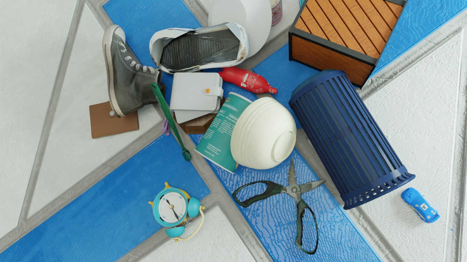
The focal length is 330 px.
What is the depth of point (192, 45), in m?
0.732
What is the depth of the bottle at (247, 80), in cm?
75.7
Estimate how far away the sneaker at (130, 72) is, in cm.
78.9
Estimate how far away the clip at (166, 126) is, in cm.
78.5
